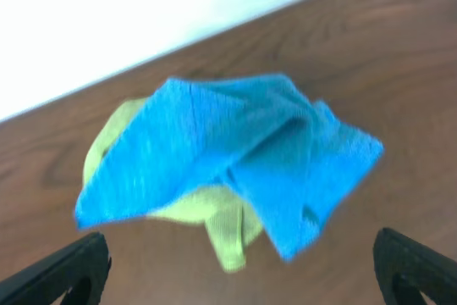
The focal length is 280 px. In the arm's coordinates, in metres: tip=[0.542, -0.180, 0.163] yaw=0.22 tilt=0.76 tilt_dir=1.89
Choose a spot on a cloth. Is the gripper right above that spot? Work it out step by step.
Cloth: at (212, 207)
Going straight down, the gripper lands at: (253, 248)
Error right in the picture ≈ -0.034 m
Error up in the picture ≈ 0.033 m
Picture right, in the arm's axes = (cos(yaw), sin(yaw)) = (cos(0.22), sin(0.22)) = (0.976, 0.218)
Picture up, in the arm's axes = (-sin(yaw), cos(yaw)) = (-0.218, 0.976)
Move = error right × picture right + error up × picture up = -0.034 × (0.976, 0.218) + 0.033 × (-0.218, 0.976) = (-0.040, 0.025) m
Target = tip + move = (0.542, -0.180) + (-0.040, 0.025) = (0.502, -0.155) m
Length of the move = √((-0.040)² + 0.025²) = 0.047 m
Lined up (within 0.02 m)? 0.047 ≥ 0.02, so no
